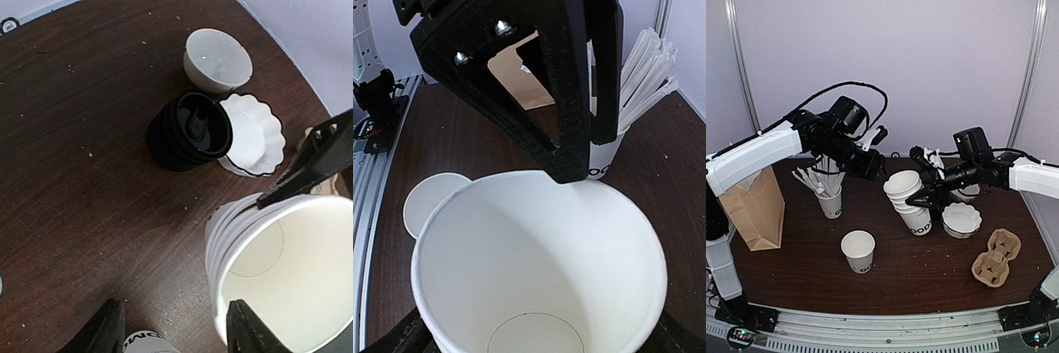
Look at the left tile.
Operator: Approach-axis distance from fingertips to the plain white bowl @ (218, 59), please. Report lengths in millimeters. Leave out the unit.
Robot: 389
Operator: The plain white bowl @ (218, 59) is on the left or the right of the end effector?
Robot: right
